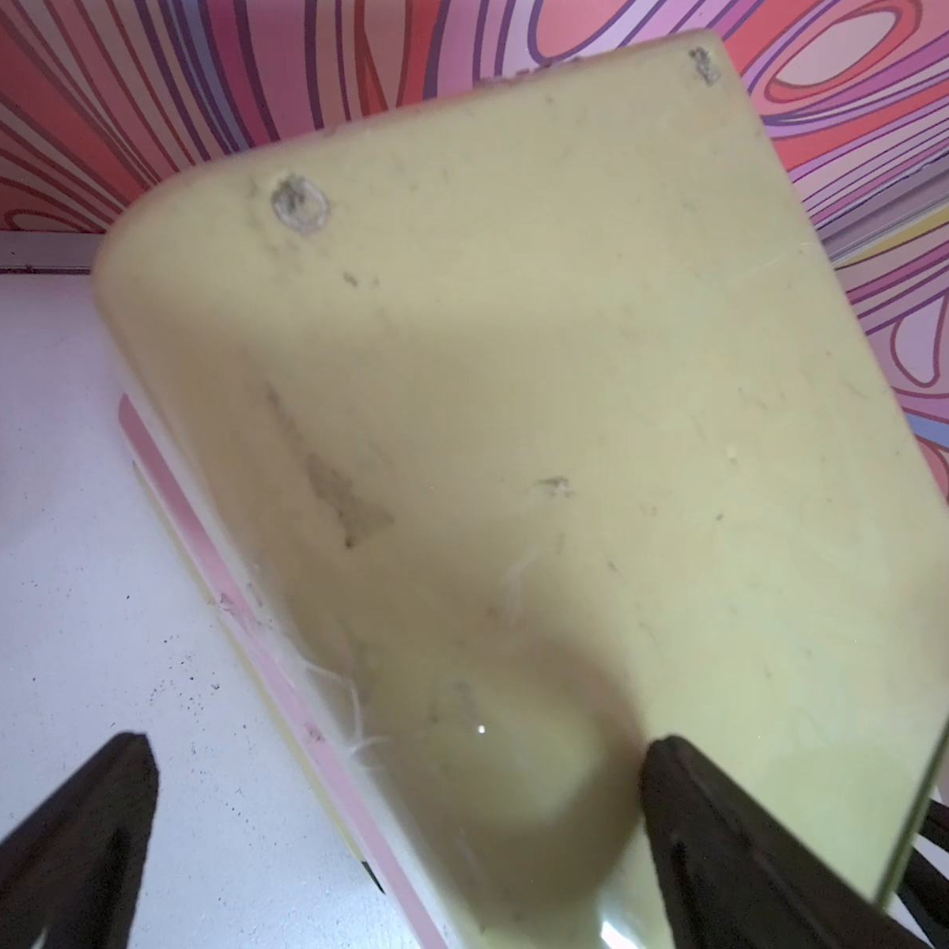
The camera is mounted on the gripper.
[request] What is the full left/right, up/down, forward/back move of the jaws toward the chest @ <553, 412>? No need to be exact.
[reply] 3 centimetres to the right / 5 centimetres up / 4 centimetres forward
